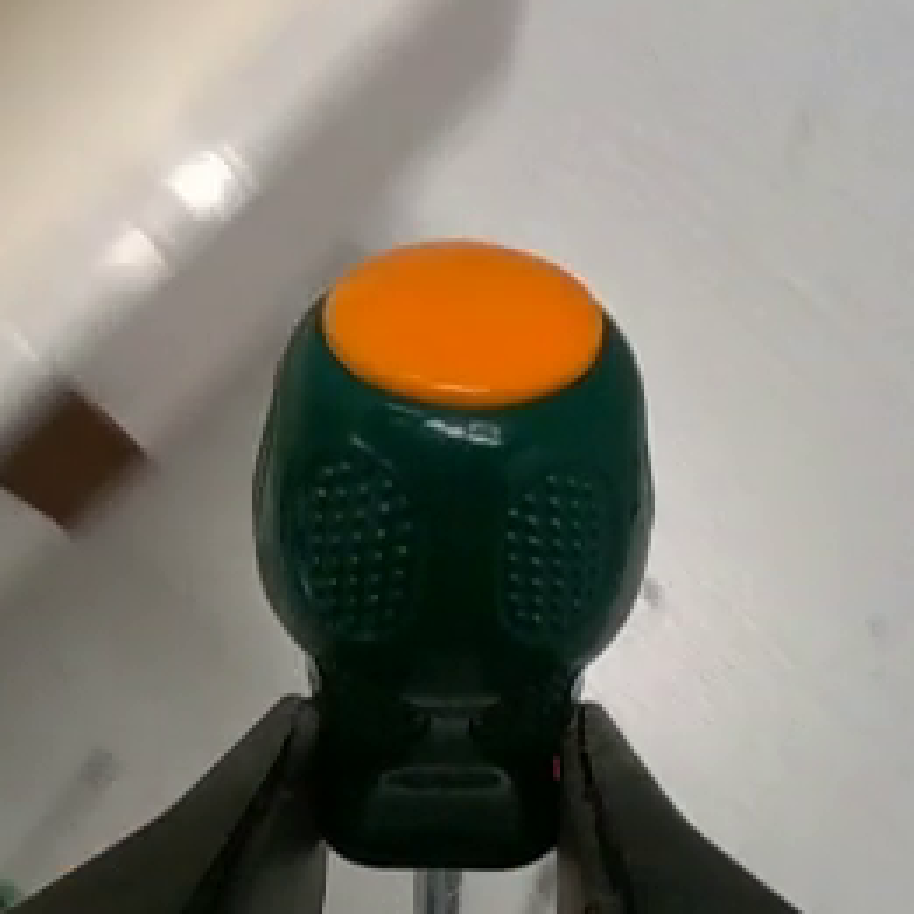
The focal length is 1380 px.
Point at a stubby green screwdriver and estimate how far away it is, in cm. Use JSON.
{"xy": [435, 506], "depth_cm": 10.7}
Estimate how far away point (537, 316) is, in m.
0.110
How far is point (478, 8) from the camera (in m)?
0.243
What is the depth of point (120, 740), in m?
0.424
